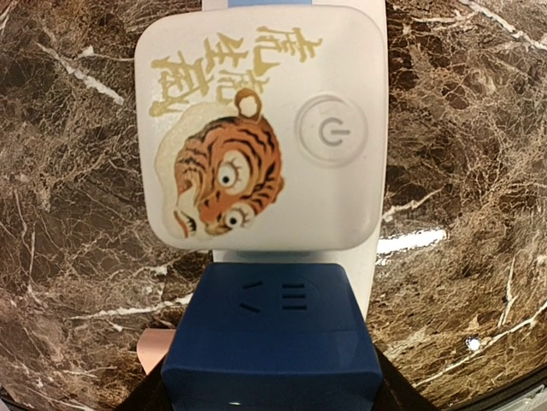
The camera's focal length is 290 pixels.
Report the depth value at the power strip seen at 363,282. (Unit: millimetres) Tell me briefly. 137 mm from the camera.
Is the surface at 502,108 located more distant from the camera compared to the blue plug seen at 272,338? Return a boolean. true
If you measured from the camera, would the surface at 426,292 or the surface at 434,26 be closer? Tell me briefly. Looks like the surface at 434,26.
